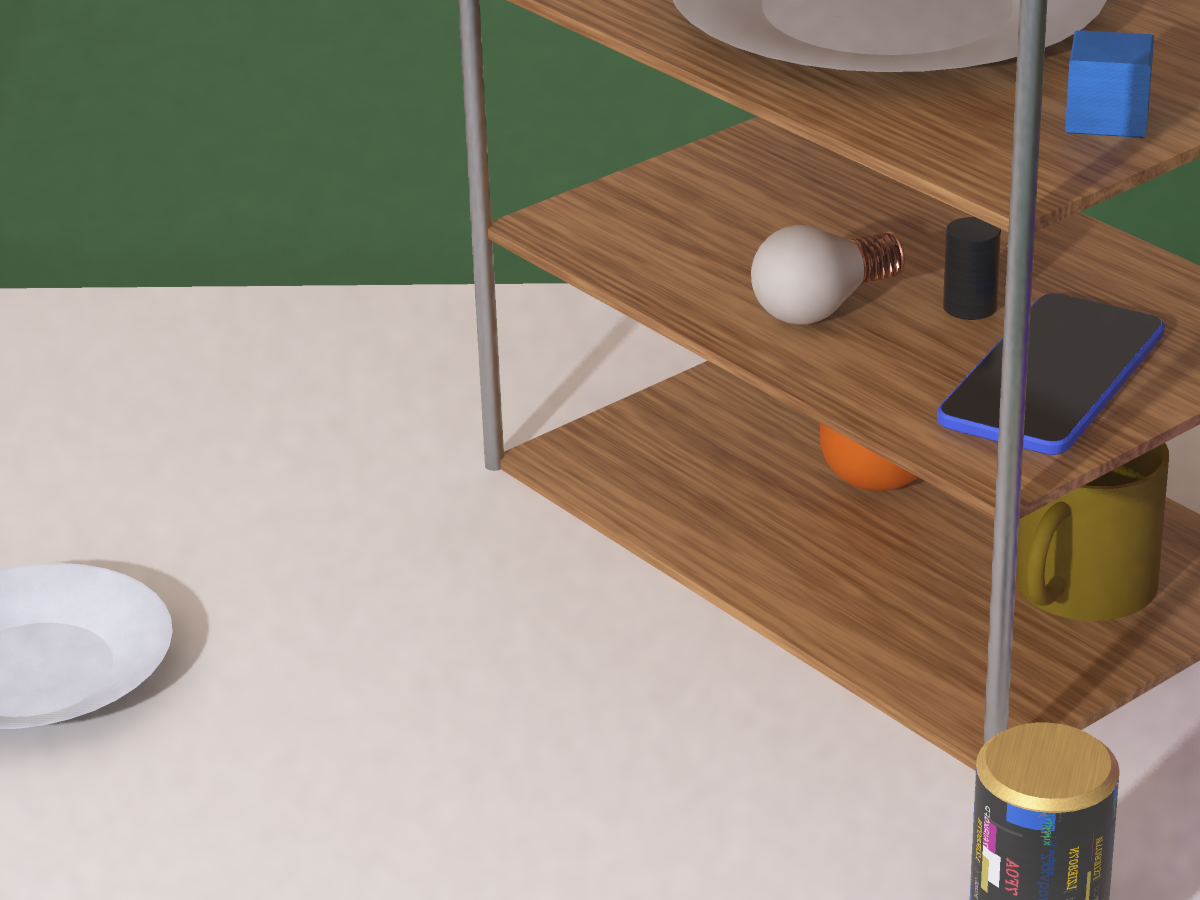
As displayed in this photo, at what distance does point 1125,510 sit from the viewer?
5.339 ft

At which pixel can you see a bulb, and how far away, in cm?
(819, 270), 160.2 cm

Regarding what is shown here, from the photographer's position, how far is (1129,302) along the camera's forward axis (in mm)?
1647

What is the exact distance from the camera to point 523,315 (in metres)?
2.00

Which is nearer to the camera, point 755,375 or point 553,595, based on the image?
point 755,375

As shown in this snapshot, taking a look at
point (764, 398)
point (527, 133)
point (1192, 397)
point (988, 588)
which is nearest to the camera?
point (1192, 397)

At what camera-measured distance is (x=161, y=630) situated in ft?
5.45

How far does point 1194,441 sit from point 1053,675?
281 mm

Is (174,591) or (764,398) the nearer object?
(174,591)

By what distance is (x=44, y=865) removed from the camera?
4.977 ft

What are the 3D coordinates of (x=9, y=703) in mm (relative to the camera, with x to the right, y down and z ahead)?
(-327, 140, 1632)

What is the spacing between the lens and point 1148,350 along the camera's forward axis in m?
1.59

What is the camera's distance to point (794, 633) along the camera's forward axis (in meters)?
1.66

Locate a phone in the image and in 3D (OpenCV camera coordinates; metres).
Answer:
(1059,372), at (0.244, -0.041, 1.567)

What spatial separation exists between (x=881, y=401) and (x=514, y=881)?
0.32 metres

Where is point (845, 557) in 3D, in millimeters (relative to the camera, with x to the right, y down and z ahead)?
(144, 63, 1726)

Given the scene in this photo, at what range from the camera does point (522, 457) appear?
1.83 m

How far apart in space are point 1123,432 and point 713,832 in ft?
0.97

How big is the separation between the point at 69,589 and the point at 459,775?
28.5cm
